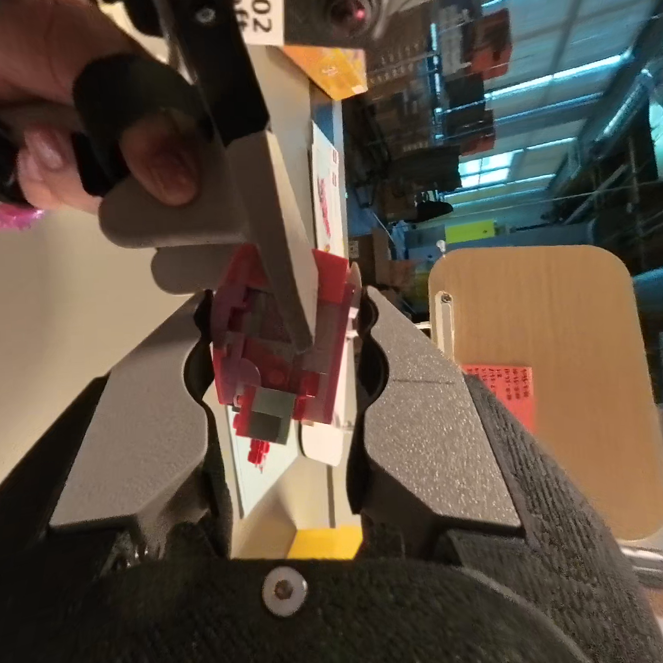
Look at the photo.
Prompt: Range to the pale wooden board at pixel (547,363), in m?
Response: 0.496 metres

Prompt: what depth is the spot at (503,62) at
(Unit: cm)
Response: 356.2 centimetres

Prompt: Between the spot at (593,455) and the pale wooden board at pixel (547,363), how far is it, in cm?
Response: 11.0 centimetres

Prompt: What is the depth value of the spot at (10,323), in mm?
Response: 152 millimetres

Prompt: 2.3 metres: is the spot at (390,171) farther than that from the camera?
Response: Yes

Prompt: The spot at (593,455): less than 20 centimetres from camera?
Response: No

